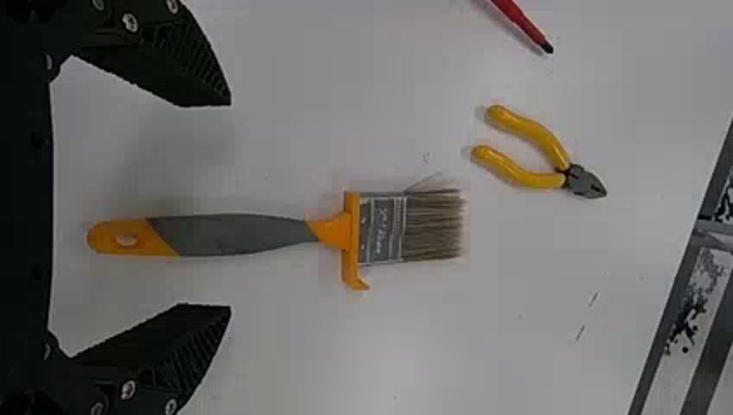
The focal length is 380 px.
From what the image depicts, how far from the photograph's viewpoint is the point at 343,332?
26.3 centimetres

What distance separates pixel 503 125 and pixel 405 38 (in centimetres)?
10.0

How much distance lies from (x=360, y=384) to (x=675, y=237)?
0.397 metres

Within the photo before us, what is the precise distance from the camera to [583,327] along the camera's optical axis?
378mm

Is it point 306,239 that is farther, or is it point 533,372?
point 533,372

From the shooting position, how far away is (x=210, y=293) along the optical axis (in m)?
0.222

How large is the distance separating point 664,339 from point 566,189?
2.192 meters

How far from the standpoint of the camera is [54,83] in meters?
0.178

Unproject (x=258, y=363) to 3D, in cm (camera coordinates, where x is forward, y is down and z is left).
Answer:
(24.1, 10.2, 7.0)

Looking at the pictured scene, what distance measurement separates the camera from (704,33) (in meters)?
0.387

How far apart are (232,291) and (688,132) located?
1.589 feet

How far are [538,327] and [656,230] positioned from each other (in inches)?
7.33

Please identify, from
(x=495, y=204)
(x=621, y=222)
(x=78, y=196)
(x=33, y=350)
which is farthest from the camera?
(x=621, y=222)

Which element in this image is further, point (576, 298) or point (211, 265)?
point (576, 298)

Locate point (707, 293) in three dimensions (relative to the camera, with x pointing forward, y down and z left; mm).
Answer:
(2033, 478, -1866)

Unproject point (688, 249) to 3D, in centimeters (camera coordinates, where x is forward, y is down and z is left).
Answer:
(187.1, 22.2, -162.4)

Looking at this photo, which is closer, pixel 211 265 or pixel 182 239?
pixel 182 239

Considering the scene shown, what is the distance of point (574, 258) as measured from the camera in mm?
356

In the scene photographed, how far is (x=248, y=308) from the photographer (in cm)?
23.3

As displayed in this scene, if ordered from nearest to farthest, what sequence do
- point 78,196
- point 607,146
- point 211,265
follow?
point 78,196, point 211,265, point 607,146

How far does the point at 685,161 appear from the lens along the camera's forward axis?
1.342 ft

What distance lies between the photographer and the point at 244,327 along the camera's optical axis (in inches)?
9.19

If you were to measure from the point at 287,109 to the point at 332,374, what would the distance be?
0.602 feet
